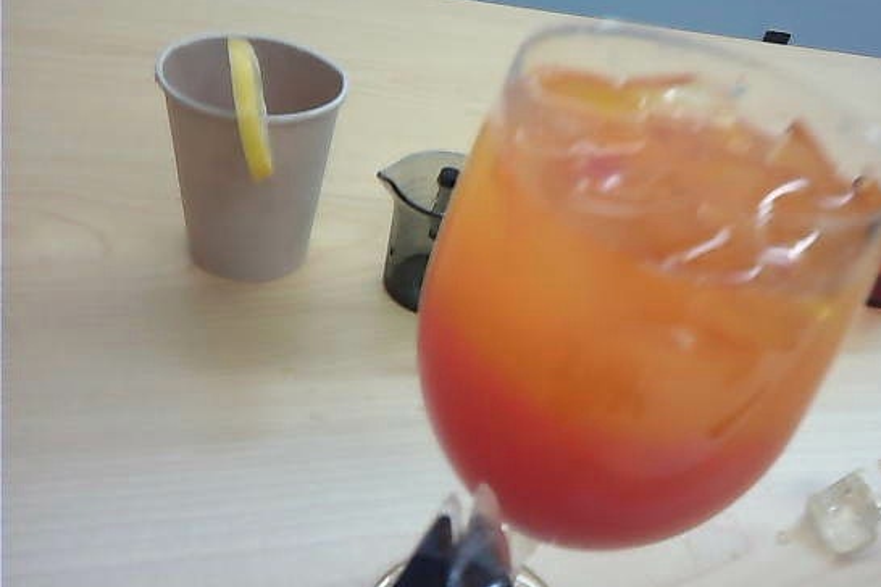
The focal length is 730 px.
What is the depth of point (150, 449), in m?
0.264
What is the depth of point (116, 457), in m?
0.259
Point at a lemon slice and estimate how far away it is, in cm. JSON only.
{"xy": [247, 107], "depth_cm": 25.2}
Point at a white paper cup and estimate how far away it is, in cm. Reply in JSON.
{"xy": [242, 223], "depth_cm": 31.5}
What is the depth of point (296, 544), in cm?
25.0
